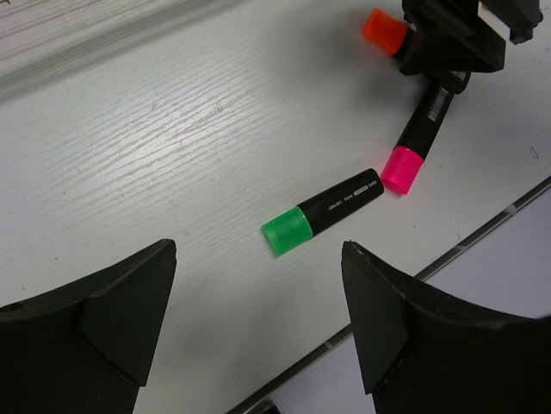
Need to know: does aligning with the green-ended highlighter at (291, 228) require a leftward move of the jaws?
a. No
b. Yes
a.
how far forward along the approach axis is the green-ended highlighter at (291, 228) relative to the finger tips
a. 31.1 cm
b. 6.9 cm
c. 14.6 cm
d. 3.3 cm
b.
